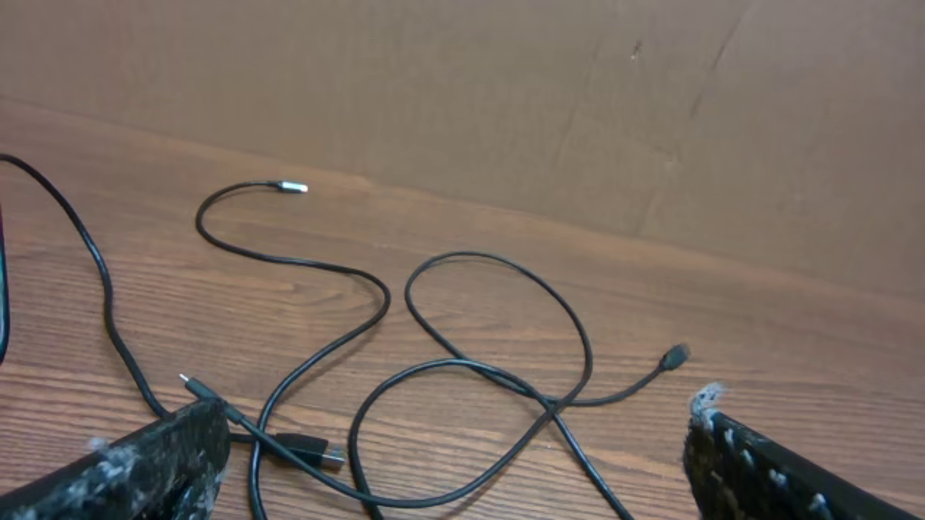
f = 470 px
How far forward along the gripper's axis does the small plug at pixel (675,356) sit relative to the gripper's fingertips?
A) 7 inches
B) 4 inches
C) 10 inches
C
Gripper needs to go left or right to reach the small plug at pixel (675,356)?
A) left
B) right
B
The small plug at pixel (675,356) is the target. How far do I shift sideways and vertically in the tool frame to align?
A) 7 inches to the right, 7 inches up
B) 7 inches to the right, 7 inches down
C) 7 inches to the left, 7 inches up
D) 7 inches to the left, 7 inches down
B
